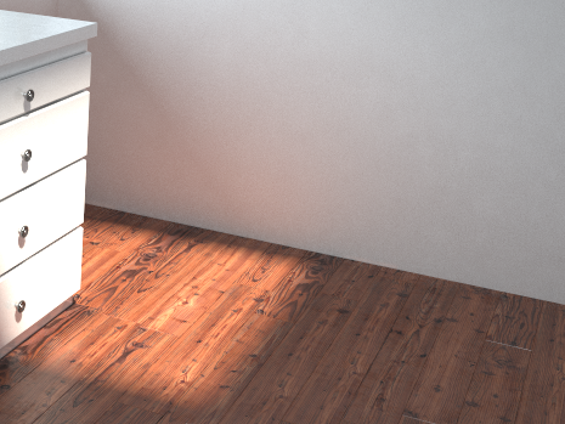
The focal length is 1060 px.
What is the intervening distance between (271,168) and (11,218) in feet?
4.21

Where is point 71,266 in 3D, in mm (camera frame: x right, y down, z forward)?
(-632, 163, 3259)

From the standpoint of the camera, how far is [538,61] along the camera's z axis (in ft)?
11.6

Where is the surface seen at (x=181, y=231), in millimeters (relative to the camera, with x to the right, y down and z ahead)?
(-374, 70, 4044)

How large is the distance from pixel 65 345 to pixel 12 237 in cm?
40

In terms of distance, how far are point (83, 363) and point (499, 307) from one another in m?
1.39

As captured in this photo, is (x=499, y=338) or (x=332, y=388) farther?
(x=499, y=338)

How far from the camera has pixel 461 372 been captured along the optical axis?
3232mm

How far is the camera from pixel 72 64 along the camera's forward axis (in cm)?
301

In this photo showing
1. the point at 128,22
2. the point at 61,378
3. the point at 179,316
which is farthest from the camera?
the point at 128,22

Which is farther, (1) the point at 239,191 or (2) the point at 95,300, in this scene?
(1) the point at 239,191

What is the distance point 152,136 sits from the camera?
159 inches

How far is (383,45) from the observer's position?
3.67m

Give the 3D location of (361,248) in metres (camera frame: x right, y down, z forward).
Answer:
(0.27, 0.12, 3.91)

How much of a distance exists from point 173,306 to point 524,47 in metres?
1.40

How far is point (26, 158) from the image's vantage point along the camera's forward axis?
2826mm

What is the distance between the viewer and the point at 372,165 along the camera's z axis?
150 inches

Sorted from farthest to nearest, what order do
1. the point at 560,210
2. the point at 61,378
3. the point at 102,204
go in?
1. the point at 102,204
2. the point at 560,210
3. the point at 61,378

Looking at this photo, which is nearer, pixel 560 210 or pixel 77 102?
pixel 77 102

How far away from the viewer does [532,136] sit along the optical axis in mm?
3605

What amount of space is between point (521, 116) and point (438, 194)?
40 cm

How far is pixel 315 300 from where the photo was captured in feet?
11.8

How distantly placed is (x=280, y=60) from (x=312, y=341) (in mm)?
1024
